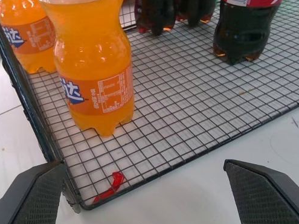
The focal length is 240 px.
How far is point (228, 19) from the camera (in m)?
0.258
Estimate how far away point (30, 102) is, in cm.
11.2
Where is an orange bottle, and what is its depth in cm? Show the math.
Location: (93, 71)
Edge pixels: (57, 71), (131, 59)
Size in the image = √((131 - 57)² + (71 - 59)²) = 75 px
Actual size ≈ 5.9 cm
Distance = focal length · actual size / size in the image = 240 · 5.9 / 75 = 18.9 cm
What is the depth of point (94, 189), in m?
0.196
